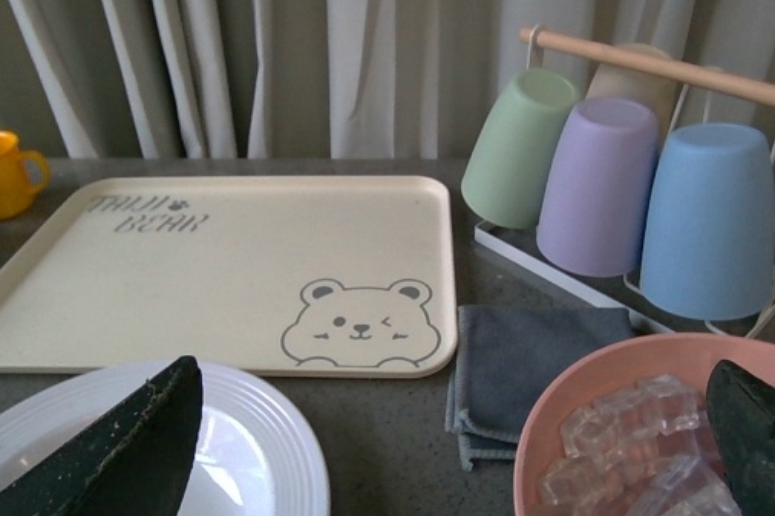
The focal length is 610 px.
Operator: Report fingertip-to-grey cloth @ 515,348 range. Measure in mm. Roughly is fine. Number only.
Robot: 323
